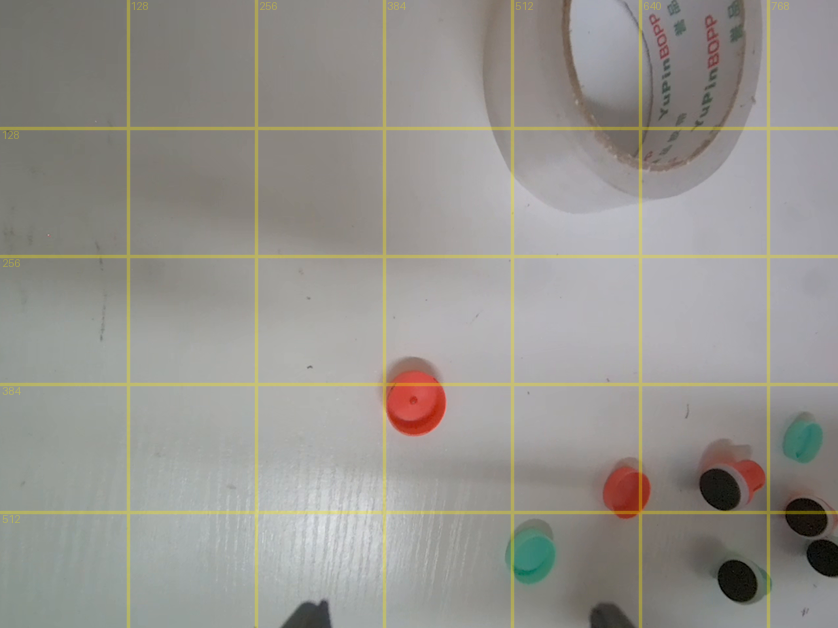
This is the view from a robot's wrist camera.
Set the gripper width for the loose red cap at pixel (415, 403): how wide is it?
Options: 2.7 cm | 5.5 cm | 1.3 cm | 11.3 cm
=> 2.7 cm
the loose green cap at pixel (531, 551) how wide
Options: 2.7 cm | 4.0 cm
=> 2.7 cm
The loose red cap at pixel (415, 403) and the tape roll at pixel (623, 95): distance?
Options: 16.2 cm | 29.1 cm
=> 16.2 cm
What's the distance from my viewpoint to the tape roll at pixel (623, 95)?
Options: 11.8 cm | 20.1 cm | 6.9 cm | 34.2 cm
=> 20.1 cm
